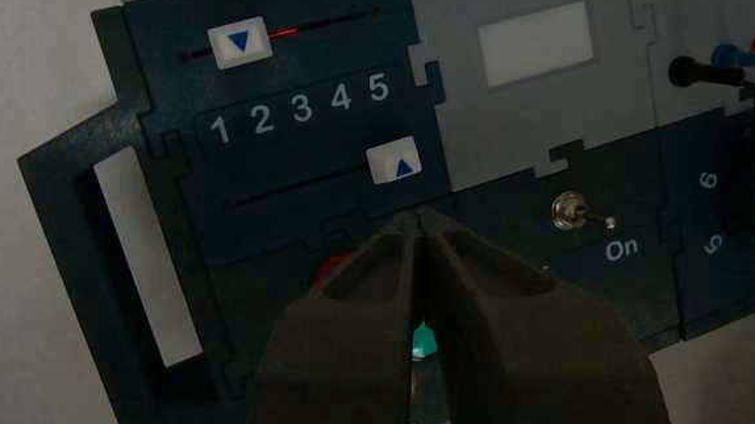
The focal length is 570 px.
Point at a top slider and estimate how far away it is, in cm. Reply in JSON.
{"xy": [238, 42], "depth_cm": 18.6}
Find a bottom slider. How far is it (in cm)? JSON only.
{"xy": [393, 165], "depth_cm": 20.8}
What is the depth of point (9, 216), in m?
0.271
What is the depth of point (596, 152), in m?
0.246
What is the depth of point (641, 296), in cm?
26.4
